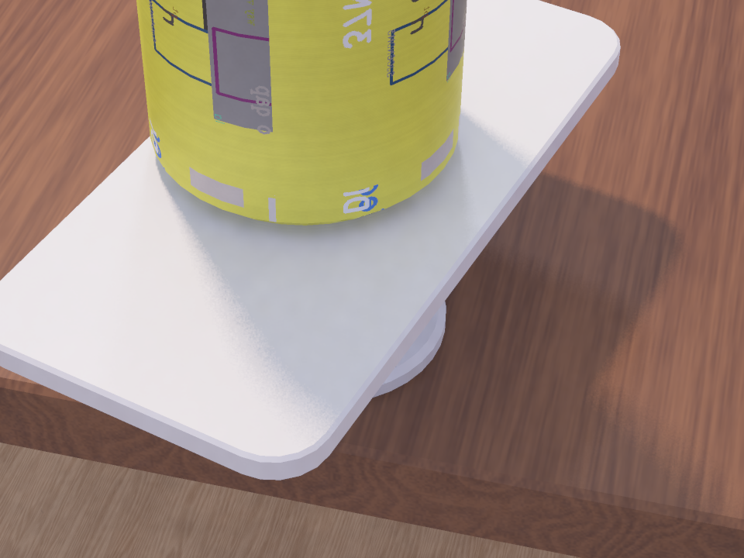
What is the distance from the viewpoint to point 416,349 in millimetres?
473

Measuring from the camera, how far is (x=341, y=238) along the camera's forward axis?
42.8 centimetres

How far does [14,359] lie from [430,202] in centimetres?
11.4

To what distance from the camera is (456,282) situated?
0.425 m

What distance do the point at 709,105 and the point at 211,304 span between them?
0.229m

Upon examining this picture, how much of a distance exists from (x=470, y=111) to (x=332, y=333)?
0.308 ft

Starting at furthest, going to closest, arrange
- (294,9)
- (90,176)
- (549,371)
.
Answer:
(90,176), (549,371), (294,9)

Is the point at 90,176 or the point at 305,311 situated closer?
the point at 305,311

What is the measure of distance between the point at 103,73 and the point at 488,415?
198 millimetres

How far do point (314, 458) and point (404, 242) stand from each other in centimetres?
7.2

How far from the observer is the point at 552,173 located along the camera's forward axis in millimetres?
541

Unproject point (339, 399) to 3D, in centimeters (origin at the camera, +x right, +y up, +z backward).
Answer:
(-0.7, -2.8, -38.8)

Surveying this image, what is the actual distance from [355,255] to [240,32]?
0.224 ft

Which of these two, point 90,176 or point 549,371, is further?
point 90,176

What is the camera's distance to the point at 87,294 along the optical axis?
412 mm

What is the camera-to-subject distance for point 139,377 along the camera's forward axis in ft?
1.287

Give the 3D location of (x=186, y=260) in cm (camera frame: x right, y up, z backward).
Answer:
(-4.6, 0.5, -42.1)

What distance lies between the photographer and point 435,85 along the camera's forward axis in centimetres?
41.4

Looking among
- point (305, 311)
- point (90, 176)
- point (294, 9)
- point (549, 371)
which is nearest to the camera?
point (294, 9)

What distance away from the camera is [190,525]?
57.24 inches

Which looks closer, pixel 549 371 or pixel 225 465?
pixel 225 465

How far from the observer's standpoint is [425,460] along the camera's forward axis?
45.4 cm

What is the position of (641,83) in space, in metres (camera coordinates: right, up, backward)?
(0.092, 0.067, -0.576)
